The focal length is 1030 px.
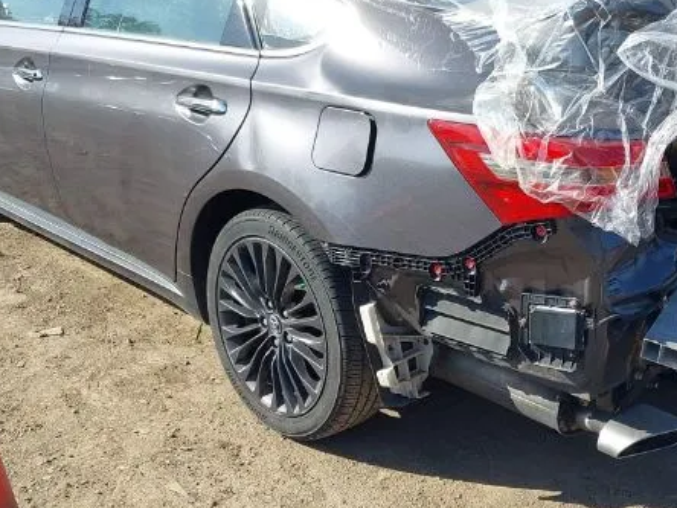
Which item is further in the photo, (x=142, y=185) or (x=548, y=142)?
(x=142, y=185)

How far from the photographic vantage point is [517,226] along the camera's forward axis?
2.73 m

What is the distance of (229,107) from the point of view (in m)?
3.39

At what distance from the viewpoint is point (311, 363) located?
132 inches

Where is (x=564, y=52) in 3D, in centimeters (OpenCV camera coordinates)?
(63, -56, 282)

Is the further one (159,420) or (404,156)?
(159,420)

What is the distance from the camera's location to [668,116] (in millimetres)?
2731

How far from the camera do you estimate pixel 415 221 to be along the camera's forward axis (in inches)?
114

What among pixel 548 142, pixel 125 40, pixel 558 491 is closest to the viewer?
pixel 548 142

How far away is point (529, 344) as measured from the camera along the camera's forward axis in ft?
9.27

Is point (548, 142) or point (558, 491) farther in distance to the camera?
point (558, 491)

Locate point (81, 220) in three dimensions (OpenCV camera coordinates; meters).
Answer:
(-1.07, -0.14, 4.30)

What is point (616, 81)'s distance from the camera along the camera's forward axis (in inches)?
109

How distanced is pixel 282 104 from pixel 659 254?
1.22 meters

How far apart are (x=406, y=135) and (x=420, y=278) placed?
1.36ft

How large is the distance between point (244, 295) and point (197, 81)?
75cm

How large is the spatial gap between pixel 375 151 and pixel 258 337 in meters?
0.92

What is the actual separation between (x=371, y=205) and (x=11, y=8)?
2.52 m

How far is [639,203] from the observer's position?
2654mm

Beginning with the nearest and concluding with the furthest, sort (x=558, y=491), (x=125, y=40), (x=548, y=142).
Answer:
(x=548, y=142) < (x=558, y=491) < (x=125, y=40)

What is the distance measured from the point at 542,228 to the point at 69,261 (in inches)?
122

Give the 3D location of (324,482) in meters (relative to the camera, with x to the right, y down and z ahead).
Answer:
(-0.05, 0.73, 3.34)

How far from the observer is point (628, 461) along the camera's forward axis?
341 centimetres
